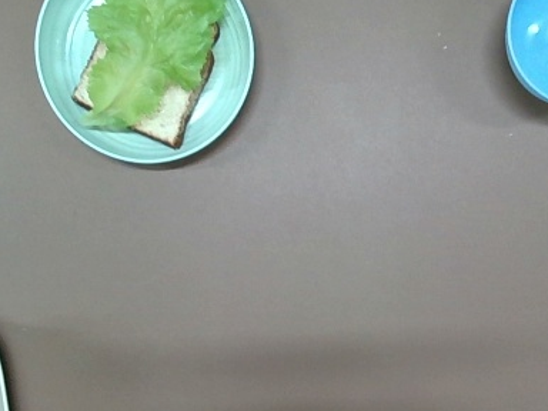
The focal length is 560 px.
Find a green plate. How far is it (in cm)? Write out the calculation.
Position in the image: (63, 43)
Opposite edges: (44, 1), (243, 101)
Apparent size = sqrt((243 - 44)^2 + (101 - 1)^2) = 223 px
Actual size ≈ 19.8 cm
Distance = focal length * actual size / apparent size = 560 * 19.8 / 223 = 49.7 cm
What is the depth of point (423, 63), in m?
0.523
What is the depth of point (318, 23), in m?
0.519
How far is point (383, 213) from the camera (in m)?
0.536
